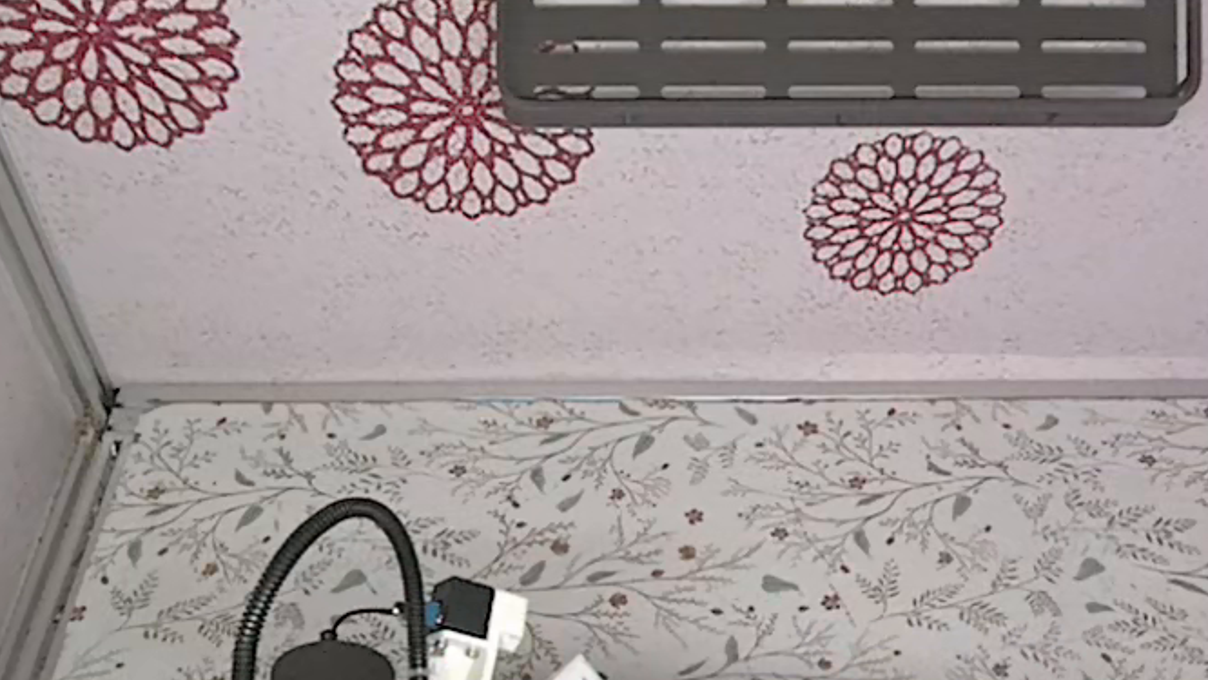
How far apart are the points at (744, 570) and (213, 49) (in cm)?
57.5
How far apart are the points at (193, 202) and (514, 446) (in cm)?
33.5
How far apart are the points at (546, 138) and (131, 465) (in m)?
0.469
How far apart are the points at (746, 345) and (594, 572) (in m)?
0.286
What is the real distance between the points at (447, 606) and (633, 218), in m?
0.532
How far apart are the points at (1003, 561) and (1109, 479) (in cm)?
13.7
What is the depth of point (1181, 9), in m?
0.937
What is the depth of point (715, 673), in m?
1.047
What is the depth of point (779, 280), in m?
1.195
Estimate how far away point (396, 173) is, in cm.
110.4
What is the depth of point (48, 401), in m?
1.226
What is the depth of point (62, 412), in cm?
125.2
